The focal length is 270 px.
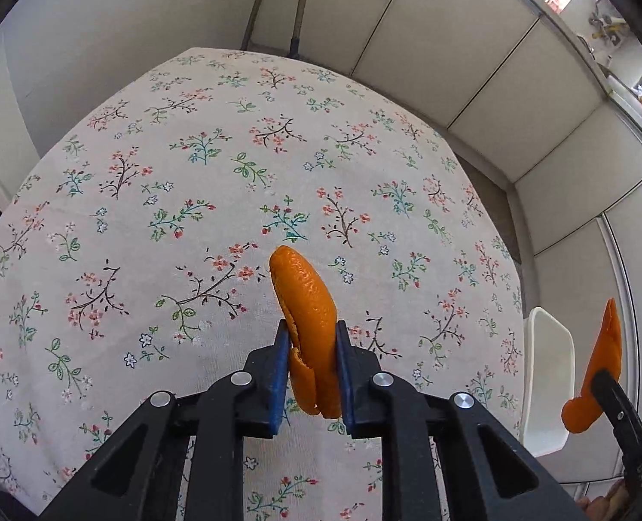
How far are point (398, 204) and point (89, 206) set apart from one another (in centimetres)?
29.0

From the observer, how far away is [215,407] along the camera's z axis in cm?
5.9

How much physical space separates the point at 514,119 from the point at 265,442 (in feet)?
3.628

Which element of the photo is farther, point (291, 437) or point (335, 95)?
point (335, 95)

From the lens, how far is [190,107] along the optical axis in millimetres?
225

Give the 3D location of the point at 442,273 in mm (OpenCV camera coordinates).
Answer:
(121, 12, 245)

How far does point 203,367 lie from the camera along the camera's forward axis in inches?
5.70

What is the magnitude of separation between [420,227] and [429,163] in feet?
0.394

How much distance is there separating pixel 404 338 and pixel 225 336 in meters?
0.136

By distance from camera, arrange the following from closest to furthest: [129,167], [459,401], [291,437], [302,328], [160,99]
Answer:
1. [459,401]
2. [302,328]
3. [291,437]
4. [129,167]
5. [160,99]

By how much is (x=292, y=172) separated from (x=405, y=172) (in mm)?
135

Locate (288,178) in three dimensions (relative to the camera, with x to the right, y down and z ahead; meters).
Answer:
(-0.028, -0.073, 0.227)

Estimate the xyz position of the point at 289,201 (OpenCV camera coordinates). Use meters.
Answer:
(-0.026, -0.049, 0.217)

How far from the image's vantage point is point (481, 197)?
85.4cm

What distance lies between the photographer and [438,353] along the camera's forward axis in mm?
206

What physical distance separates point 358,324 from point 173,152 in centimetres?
21.7

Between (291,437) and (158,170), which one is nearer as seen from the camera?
(291,437)

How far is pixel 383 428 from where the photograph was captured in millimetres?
61

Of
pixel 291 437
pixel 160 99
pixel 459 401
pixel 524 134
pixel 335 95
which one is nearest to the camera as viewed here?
pixel 459 401

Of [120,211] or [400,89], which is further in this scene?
[400,89]

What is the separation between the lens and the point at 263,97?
0.257 meters

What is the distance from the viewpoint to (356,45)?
0.649 metres

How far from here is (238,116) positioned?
234 mm
